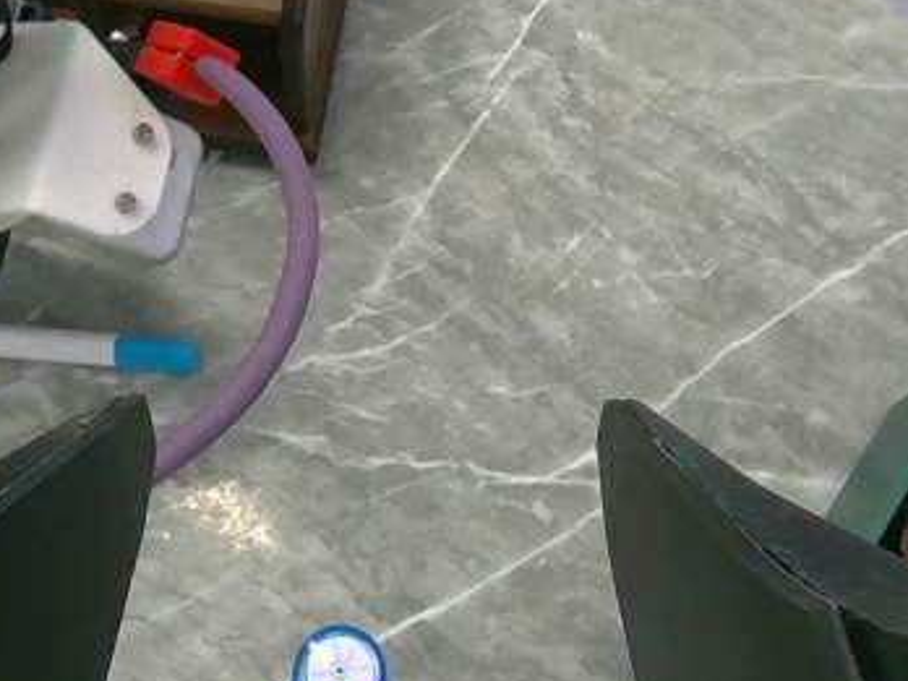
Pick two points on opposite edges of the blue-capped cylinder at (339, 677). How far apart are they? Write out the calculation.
Physical span ≈ 2.7 cm
Edge pixels: (293, 677), (387, 677)
Span in the image = 387 - 293 = 94 px
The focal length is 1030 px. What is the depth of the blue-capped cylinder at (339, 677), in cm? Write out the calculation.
Distance = focal length × physical span / span in the image = 1030 × 2.7 / 94 = 29.6 cm
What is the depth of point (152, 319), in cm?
40.9
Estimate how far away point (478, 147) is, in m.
0.45
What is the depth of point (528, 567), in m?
0.38
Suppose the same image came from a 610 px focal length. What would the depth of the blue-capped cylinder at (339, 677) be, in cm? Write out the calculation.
Distance = focal length × physical span / span in the image = 610 × 2.7 / 94 = 17.5 cm
